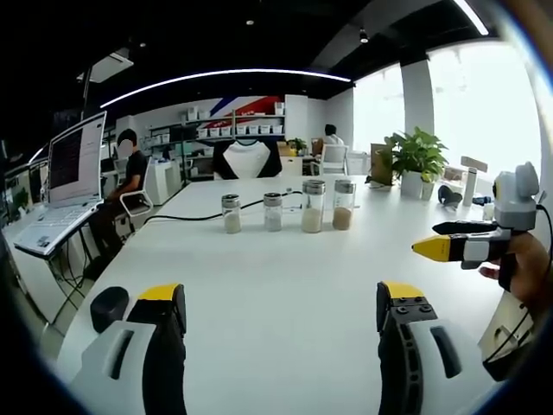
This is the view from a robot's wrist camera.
Prompt: In this image, would the potted plant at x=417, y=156 be right or left of the seasoning bottle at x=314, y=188?
Response: Right.

Prompt: From the camera's viewpoint, does the seasoning bottle sit closer or farther than the potted plant?
Response: Closer.

Prompt: The seasoning bottle narrower than 4 centimeters? Return a boolean.
Response: False

